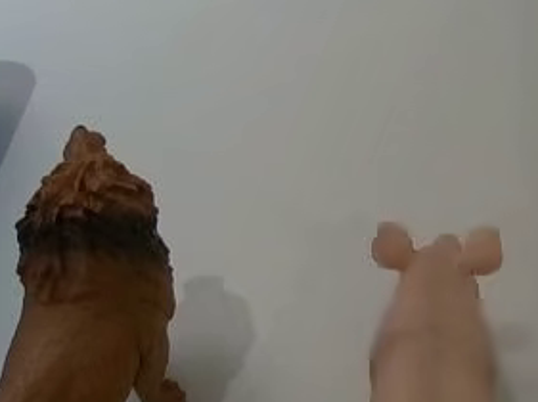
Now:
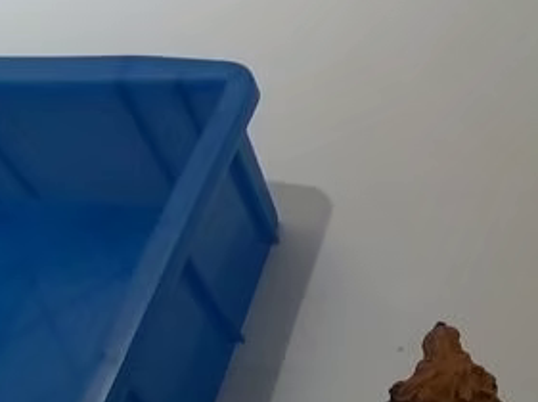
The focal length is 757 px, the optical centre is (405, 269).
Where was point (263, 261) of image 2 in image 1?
out of view
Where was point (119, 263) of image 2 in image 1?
out of view
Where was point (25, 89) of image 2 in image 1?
out of view
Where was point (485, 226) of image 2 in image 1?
[202, 86]
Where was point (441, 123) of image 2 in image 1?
out of view
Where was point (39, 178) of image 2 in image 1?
out of view
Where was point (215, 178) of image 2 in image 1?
out of view
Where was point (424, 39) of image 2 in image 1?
out of view
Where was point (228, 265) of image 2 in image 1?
out of view
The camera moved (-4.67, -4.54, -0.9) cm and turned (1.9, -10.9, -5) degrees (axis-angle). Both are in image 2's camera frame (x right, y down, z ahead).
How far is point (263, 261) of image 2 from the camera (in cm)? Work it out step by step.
In image 1: out of view, so can't triangulate
Estimated depth ≈ 29.7 cm
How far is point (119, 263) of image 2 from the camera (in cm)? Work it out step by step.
In image 1: out of view, so can't triangulate
Estimated depth ≈ 30.7 cm
